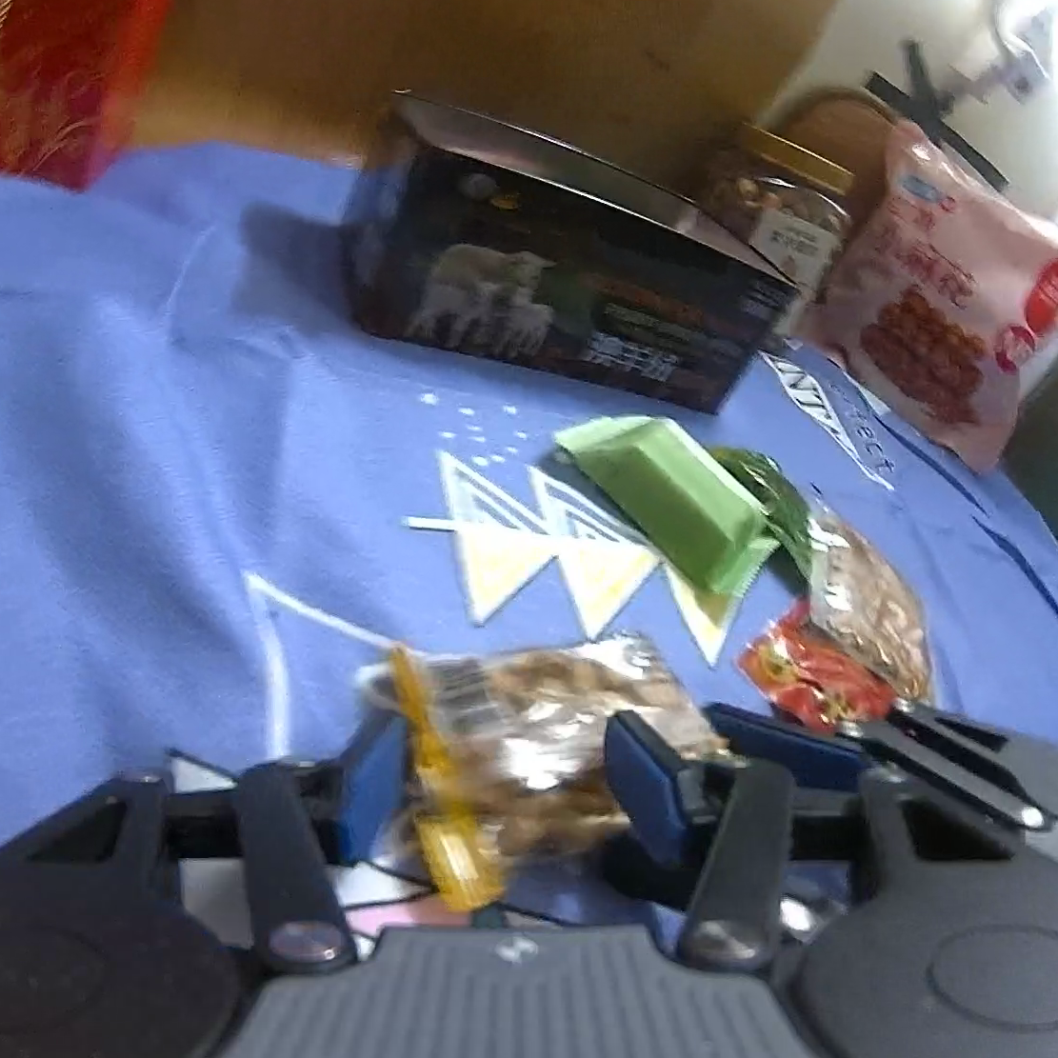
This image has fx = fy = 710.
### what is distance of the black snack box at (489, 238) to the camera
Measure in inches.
10.1

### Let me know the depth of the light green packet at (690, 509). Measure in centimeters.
25.5

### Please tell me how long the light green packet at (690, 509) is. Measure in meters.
0.088

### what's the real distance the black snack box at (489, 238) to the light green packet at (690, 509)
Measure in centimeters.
13.0

